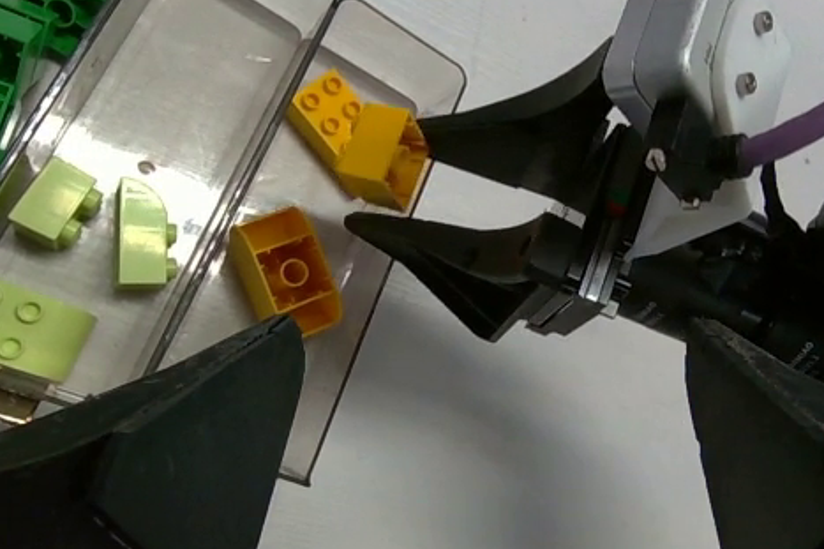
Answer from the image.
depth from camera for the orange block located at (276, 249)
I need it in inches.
13.1 in

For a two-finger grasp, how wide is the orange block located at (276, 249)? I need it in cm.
4.1 cm

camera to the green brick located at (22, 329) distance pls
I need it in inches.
11.3 in

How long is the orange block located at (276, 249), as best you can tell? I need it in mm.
62 mm

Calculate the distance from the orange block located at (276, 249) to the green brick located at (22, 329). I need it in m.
0.108 m

